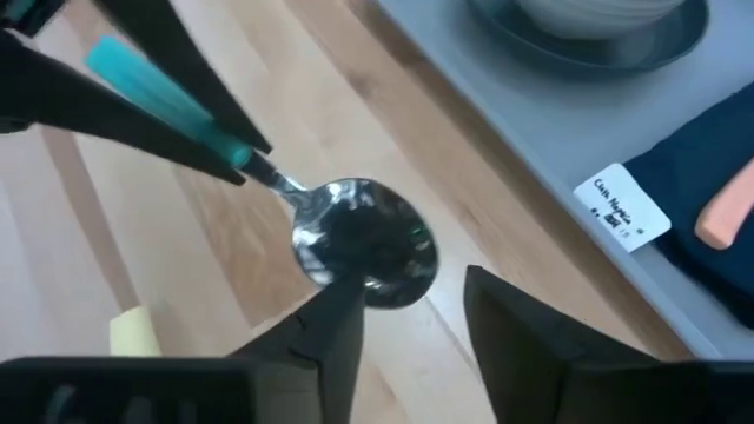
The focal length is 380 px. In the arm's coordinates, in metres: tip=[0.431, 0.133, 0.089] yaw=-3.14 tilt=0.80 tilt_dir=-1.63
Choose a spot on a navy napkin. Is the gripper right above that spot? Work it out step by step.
Navy napkin: pixel (689, 165)
Where the gripper would land: (403, 300)
Error right in the picture ~ 0.201 m
Error up in the picture ~ 0.107 m
Picture right, in the arm's axes = (cos(yaw), sin(yaw)) = (cos(-3.14), sin(-3.14)) = (-1.000, -0.002)
Picture up, in the arm's axes = (-sin(yaw), cos(yaw)) = (0.002, -1.000)
Move = error right * picture right + error up * picture up = 0.201 * (-1.000, -0.002) + 0.107 * (0.002, -1.000) = (-0.201, -0.107) m
Goal = tip + move = (0.431, 0.133) + (-0.201, -0.107) = (0.230, 0.026) m
Distance to move = sqrt((-0.201)**2 + (-0.107)**2) = 0.228 m
Lined up (within 0.02 m)? 0.228 >= 0.02, so no
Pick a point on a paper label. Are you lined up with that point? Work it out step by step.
Paper label: pixel (632, 217)
Where the gripper would land: (403, 300)
Error right in the picture ~ 0.149 m
Error up in the picture ~ 0.068 m
Picture right, in the arm's axes = (cos(yaw), sin(yaw)) = (cos(-3.14), sin(-3.14)) = (-1.000, -0.002)
Picture up, in the arm's axes = (-sin(yaw), cos(yaw)) = (0.002, -1.000)
Move = error right * picture right + error up * picture up = 0.149 * (-1.000, -0.002) + 0.068 * (0.002, -1.000) = (-0.149, -0.068) m
Goal = tip + move = (0.431, 0.133) + (-0.149, -0.068) = (0.282, 0.065) m
Distance to move = sqrt((-0.149)**2 + (-0.068)**2) = 0.164 m
Lined up (within 0.02 m)? 0.164 >= 0.02, so no
